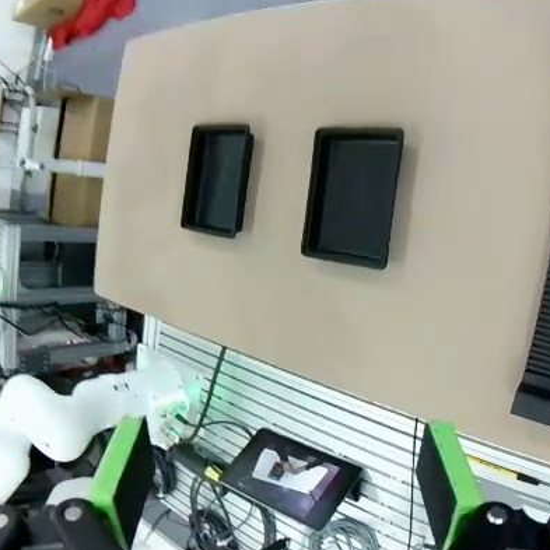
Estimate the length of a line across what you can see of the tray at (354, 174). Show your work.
Real size ≈ 12.5 cm
Edges: (309, 189), (394, 199)
Size in pixels = √((394 − 309)² + (199 − 189)²) = 86 px
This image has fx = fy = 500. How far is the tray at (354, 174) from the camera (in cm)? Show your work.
Distance = focal length × real size / size in pixels = 500 × 12.5 / 86 = 72.7 cm
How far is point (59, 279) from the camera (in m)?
2.607
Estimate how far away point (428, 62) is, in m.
0.619
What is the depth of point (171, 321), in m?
0.961
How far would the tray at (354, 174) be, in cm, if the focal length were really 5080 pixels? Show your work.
Distance = focal length × real size / size in pixels = 5080 × 12.5 / 86 = 738.4 cm
